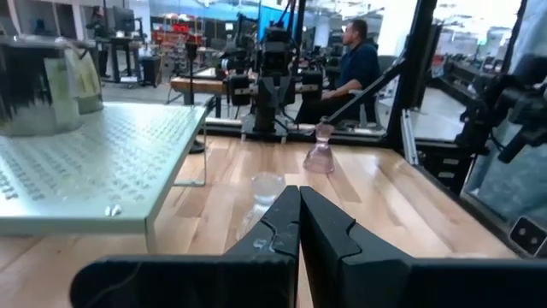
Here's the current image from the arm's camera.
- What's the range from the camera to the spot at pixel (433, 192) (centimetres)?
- 61.2 centimetres.
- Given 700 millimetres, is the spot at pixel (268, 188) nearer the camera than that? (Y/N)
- Y.
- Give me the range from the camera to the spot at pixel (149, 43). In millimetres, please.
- 3769 millimetres.
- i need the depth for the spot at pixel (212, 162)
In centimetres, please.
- 64.5 centimetres.
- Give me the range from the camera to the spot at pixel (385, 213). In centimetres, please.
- 50.7 centimetres.
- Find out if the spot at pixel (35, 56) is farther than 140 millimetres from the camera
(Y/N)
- Y.
